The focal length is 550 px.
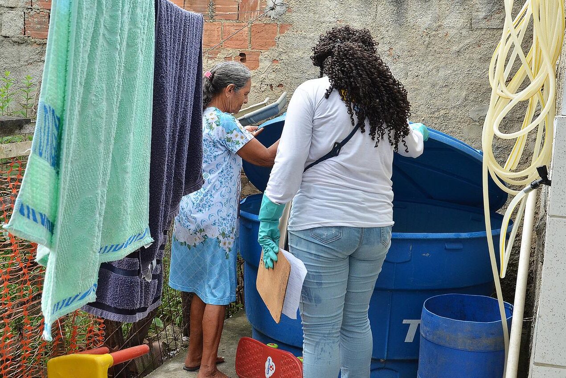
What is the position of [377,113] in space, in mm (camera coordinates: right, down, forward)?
(404, -322, 2328)

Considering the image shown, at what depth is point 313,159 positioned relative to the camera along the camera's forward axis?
238cm

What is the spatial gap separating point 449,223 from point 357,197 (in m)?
1.74

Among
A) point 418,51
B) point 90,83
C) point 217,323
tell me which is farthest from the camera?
point 418,51

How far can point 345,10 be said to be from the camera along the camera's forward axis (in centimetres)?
404

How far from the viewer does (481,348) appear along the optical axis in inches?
103

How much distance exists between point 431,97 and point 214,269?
6.69 ft

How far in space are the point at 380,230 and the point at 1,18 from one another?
3.41m

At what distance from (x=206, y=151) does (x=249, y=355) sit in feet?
3.98

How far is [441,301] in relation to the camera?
9.93 feet

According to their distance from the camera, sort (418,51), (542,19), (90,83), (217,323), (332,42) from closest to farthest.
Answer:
(90,83), (542,19), (332,42), (217,323), (418,51)

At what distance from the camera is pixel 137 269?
166 centimetres

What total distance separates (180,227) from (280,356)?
925 millimetres

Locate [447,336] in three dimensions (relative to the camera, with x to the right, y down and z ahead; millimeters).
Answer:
(801, 717, 2658)

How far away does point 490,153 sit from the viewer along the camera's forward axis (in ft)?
7.53

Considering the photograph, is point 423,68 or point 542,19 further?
point 423,68

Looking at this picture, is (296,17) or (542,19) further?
(296,17)

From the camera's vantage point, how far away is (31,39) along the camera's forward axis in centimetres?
420

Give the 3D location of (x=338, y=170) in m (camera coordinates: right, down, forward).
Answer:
(0.24, -0.08, 2.34)

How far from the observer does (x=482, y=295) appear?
3.26 meters

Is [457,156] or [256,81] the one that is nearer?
[457,156]

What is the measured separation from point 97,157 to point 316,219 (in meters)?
1.24

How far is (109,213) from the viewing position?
1.39 meters
